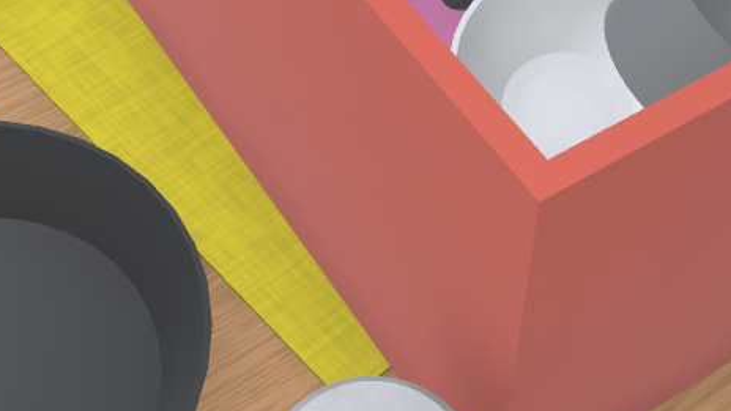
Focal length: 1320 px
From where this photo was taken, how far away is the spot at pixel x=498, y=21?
Looking through the camera, the spot at pixel x=498, y=21 is about 0.628 m away.
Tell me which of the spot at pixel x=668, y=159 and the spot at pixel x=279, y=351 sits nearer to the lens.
For the spot at pixel x=668, y=159 versus the spot at pixel x=279, y=351, closer to the camera is the spot at pixel x=668, y=159.
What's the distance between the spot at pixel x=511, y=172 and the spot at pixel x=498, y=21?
From the spot at pixel x=511, y=172 to the spot at pixel x=498, y=21 it is 0.266 m.
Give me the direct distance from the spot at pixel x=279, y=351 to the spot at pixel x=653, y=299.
The straight-line distance between the spot at pixel x=279, y=351 and the spot at pixel x=653, y=299 is 0.190 m.
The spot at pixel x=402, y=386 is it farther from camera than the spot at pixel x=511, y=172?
Yes
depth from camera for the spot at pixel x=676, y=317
In this image, the depth of the spot at pixel x=676, y=317 is roughly 0.501 m.
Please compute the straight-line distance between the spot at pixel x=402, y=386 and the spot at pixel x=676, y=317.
distance from the spot at pixel x=402, y=386 to the spot at pixel x=676, y=317 is roughly 0.115 m
